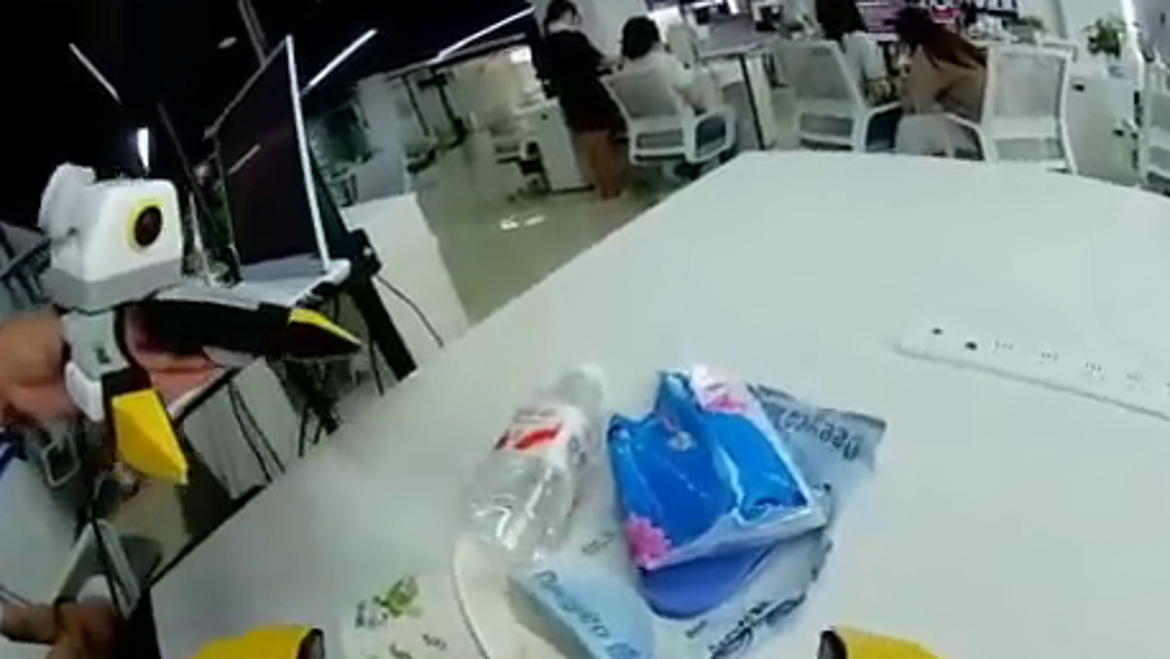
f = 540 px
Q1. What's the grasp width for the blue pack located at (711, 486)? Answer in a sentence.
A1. I'd estimate 0.100 meters.

